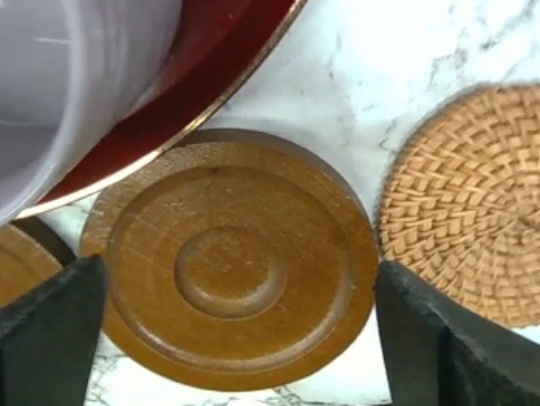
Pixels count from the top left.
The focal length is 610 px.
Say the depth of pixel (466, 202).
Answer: 21.1 cm
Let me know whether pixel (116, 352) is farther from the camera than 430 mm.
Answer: no
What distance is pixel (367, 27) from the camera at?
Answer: 19.0 cm
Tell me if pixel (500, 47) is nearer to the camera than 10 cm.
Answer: no
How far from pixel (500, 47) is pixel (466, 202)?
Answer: 5.3 cm
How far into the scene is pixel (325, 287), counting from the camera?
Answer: 22.5 cm
